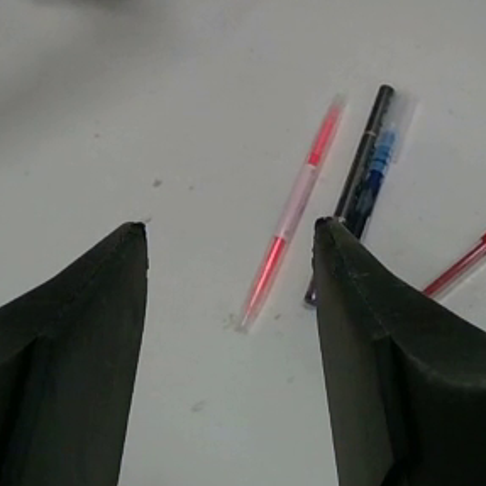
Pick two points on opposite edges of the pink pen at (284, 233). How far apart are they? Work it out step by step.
Actual size ~ 15.4 cm
Opposite edges: (244, 331), (340, 97)
Size in the image = sqrt((340 - 244)**2 + (331 - 97)**2) = 253 px
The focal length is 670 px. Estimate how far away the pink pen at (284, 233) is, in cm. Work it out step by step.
Depth = focal length * actual size / size in the image = 670 * 15.4 / 253 = 40.8 cm
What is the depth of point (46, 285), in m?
0.105
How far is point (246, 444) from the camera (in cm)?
32.1
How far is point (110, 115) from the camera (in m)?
0.474
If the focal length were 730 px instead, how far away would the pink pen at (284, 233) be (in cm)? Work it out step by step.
Depth = focal length * actual size / size in the image = 730 * 15.4 / 253 = 44.4 cm
